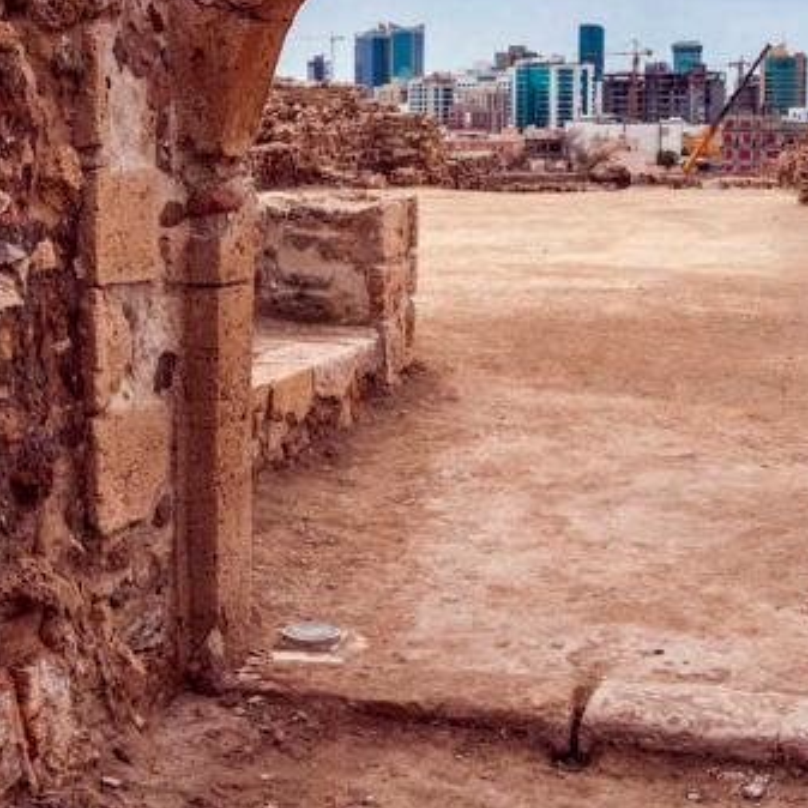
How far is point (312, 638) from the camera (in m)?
5.133
